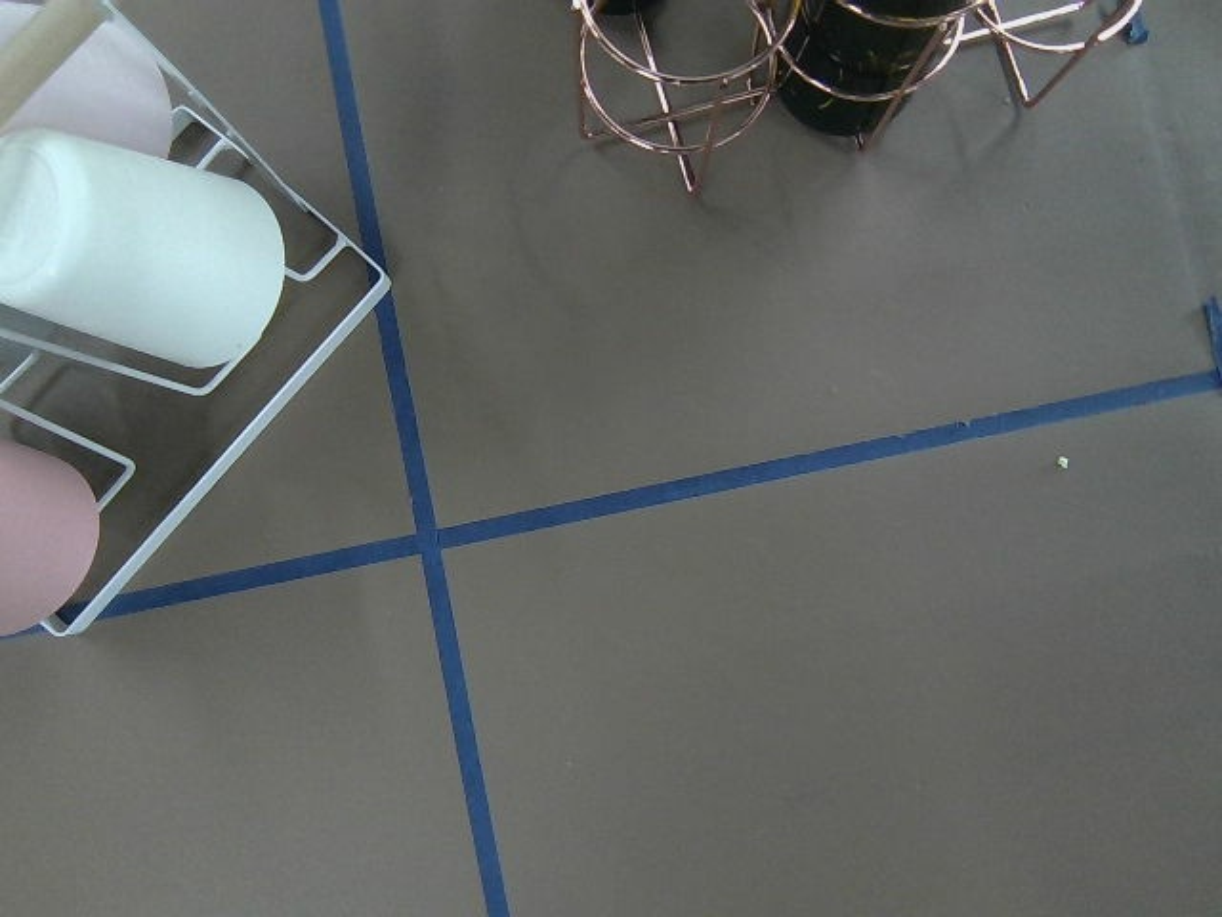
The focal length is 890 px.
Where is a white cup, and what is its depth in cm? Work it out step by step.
Location: (155, 256)
Endpoints: (105, 338), (157, 158)
Apparent size = sqrt((157 - 105)^2 + (338 - 158)^2) = 187 px
Real size: about 6.4 cm
Distance = focal length * real size / apparent size = 890 * 6.4 / 187 = 30.5 cm
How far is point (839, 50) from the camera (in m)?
0.382
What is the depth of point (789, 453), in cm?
43.1
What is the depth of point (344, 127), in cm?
44.1
